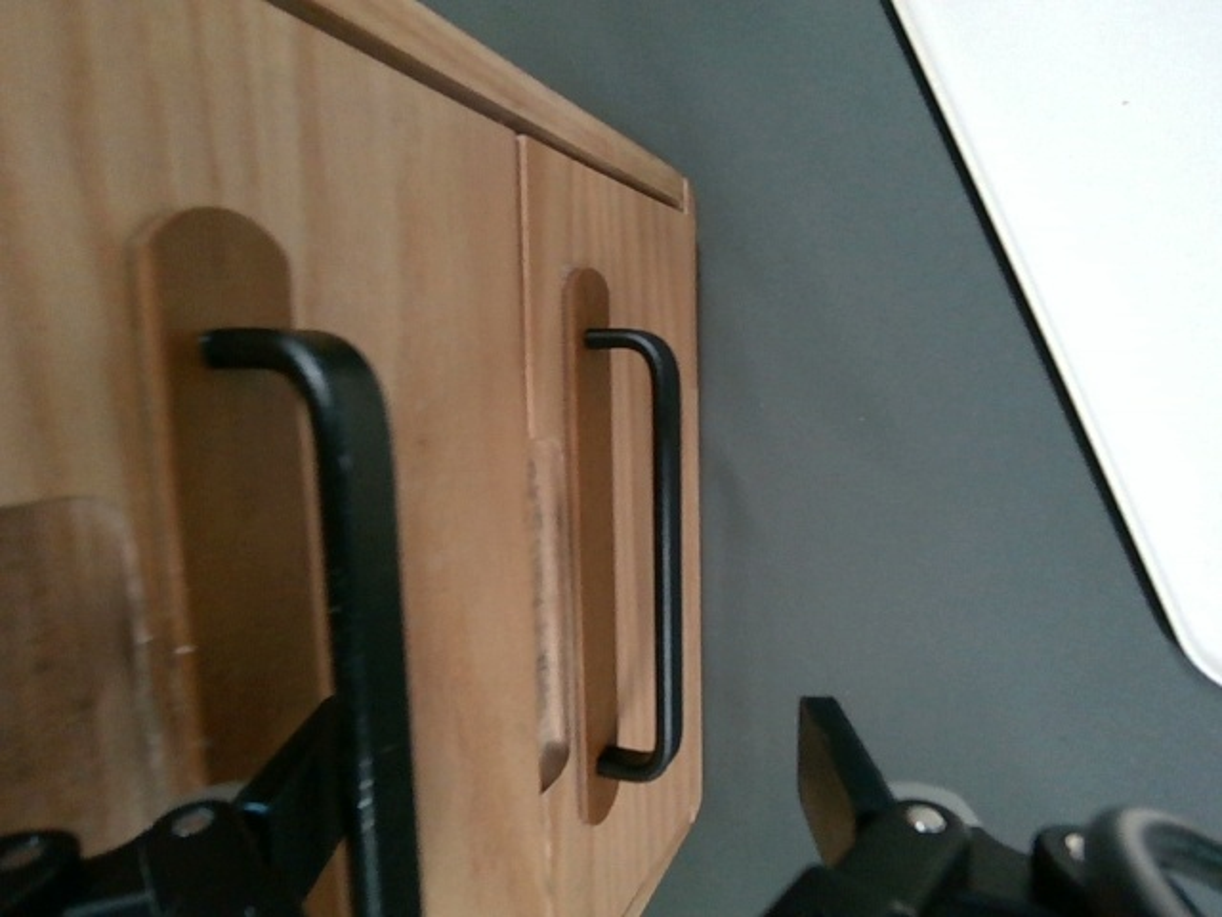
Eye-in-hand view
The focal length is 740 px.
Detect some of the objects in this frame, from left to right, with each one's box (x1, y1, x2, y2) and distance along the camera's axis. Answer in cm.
wooden cabinet: [0, 0, 701, 917], 16.0 cm
white board: [894, 0, 1222, 684], 29.8 cm

